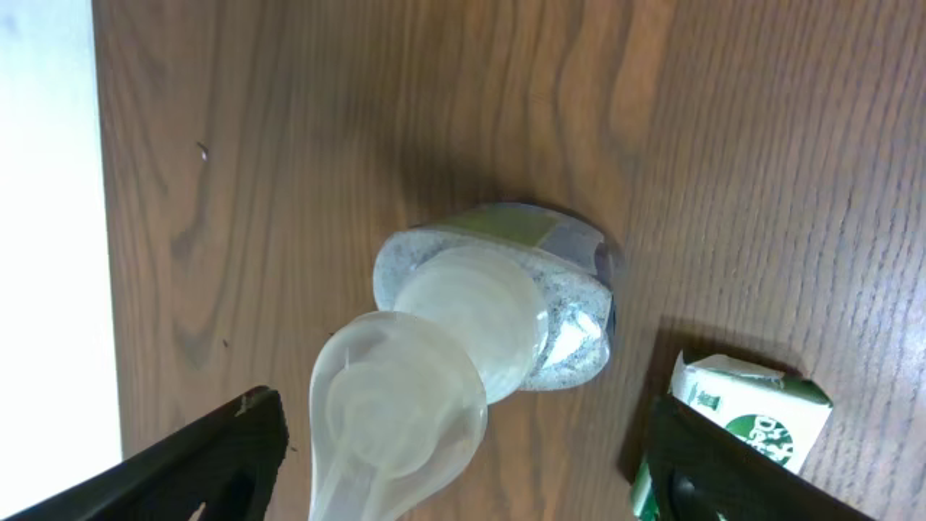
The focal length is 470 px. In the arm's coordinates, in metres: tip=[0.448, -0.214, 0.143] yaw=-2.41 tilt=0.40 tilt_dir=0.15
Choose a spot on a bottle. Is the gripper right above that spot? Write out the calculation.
Bottle: at (523, 327)
Where the gripper would land: (457, 430)
Gap right in the picture ≈ 0.007 m
Gap up in the picture ≈ 0.012 m
Picture right, in the arm's axes = (cos(yaw), sin(yaw)) = (cos(-2.41), sin(-2.41)) = (-0.744, -0.668)
Picture up, in the arm's axes = (-sin(yaw), cos(yaw)) = (0.668, -0.744)
Move = gap right × picture right + gap up × picture up = 0.007 × (-0.744, -0.668) + 0.012 × (0.668, -0.744) = (0.003, -0.014) m
Goal = tip + move = (0.448, -0.214) + (0.003, -0.014) = (0.451, -0.228) m
Distance to move = √(0.003² + (-0.014)²) = 0.014 m
Lined up (within 0.02 m)? 0.014 < 0.02, so yes
